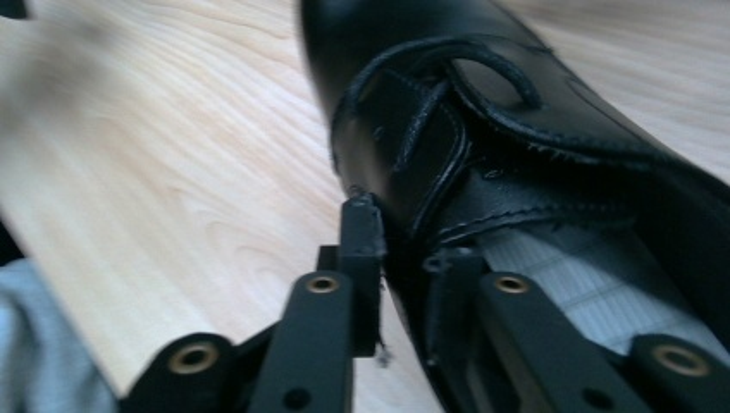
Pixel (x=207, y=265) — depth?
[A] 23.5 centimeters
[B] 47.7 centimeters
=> A
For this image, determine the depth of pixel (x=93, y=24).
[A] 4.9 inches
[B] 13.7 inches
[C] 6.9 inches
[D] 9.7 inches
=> B
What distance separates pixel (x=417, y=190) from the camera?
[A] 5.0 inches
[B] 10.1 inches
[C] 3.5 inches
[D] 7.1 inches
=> C
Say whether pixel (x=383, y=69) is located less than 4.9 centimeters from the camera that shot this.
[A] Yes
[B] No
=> B
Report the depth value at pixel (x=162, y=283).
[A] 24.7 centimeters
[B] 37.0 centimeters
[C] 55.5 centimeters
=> A
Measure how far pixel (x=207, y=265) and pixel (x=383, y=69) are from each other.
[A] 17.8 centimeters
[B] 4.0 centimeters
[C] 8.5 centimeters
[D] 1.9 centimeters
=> A
